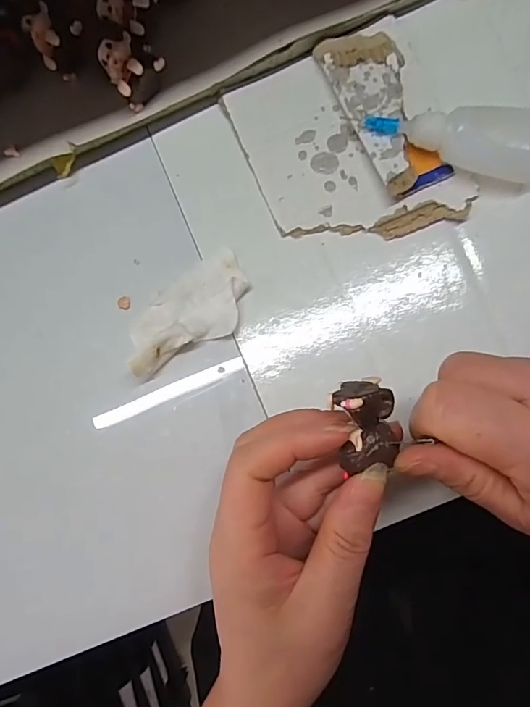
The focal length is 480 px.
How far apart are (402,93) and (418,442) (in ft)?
0.641

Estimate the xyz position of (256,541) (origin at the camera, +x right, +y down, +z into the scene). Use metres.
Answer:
(-0.003, 0.075, 0.181)

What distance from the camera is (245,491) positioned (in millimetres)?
180

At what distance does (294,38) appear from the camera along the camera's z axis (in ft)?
0.901

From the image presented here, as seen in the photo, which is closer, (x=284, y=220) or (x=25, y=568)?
(x=284, y=220)

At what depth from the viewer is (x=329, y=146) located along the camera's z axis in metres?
0.277

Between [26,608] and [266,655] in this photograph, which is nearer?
[266,655]

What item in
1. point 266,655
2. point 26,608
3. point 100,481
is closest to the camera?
point 266,655

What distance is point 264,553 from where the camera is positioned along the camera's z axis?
181 millimetres

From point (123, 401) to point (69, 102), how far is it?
0.347 metres

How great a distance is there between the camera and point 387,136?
0.267m

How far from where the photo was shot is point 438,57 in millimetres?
283

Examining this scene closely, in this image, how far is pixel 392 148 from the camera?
26.6 centimetres

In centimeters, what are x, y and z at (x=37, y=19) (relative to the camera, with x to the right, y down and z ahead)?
(-11.5, -16.5, 26.1)

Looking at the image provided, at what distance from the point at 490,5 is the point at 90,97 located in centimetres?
22.4

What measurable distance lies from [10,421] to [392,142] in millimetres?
434

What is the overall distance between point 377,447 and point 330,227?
135 millimetres

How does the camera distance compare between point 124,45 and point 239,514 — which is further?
point 124,45

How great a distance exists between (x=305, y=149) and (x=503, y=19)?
5.07 inches

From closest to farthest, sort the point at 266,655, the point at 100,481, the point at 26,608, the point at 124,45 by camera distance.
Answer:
1. the point at 266,655
2. the point at 124,45
3. the point at 26,608
4. the point at 100,481

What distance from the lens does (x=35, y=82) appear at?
27.1 cm

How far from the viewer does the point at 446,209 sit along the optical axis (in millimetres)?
267

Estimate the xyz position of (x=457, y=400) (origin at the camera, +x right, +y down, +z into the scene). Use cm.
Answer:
(7.2, 1.9, 17.8)
